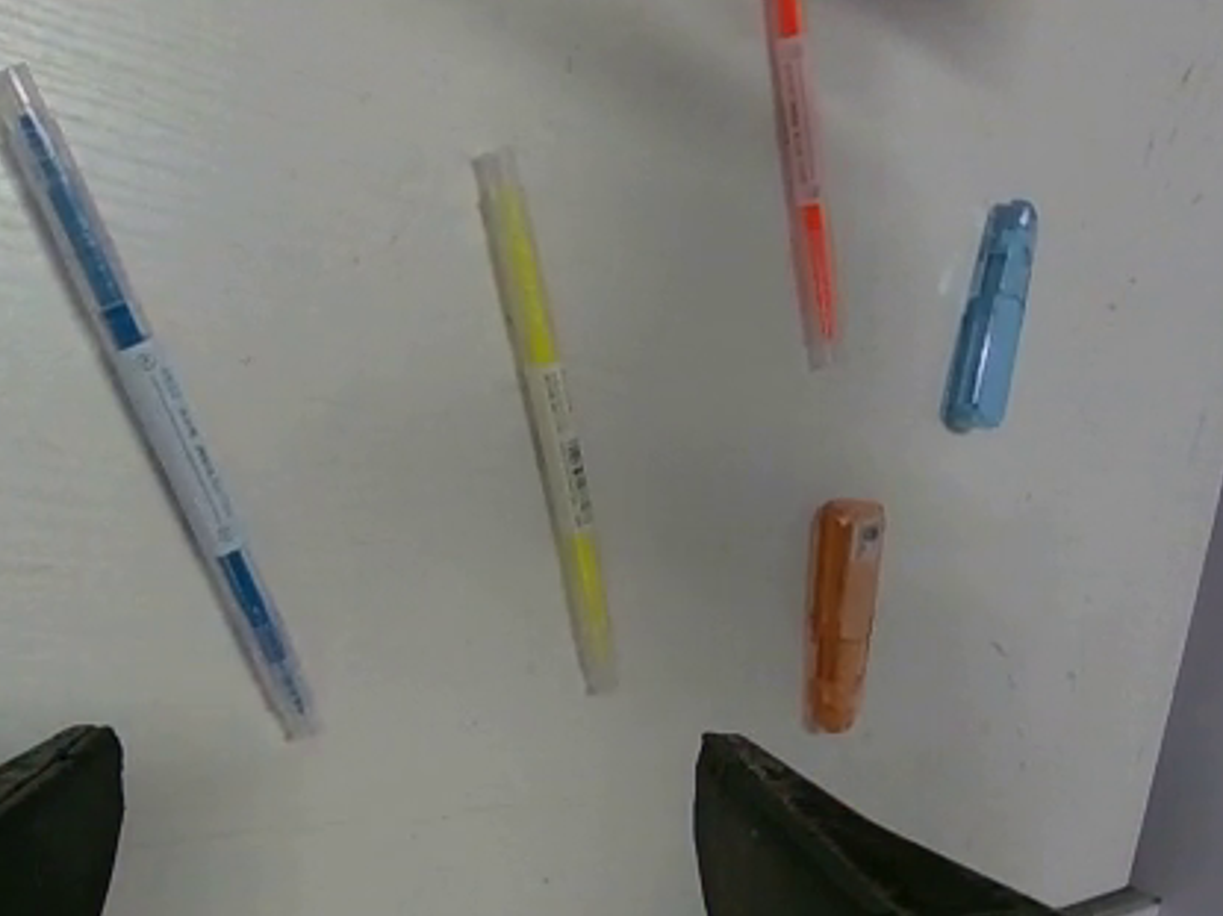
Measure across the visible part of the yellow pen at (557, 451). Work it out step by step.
Real size ≈ 15.1 cm
Edge pixels: (493, 154), (609, 686)
Size in the image = sqrt((609 - 493)^2 + (686 - 154)^2) = 544 px
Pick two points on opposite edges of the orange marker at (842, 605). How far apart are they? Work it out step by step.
Real size ≈ 8.5 cm
Edge pixels: (833, 732), (850, 503)
Size in the image = sqrt((850 - 833)^2 + (732 - 503)^2) = 230 px
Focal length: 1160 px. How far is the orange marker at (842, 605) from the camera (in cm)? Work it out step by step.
Distance = focal length * real size / size in the image = 1160 * 8.5 / 230 = 42.9 cm
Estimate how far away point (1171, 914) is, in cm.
70.3
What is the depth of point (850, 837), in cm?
10.4
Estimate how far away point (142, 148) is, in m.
0.23
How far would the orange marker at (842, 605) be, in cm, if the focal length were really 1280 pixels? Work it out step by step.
Distance = focal length * real size / size in the image = 1280 * 8.5 / 230 = 47.3 cm
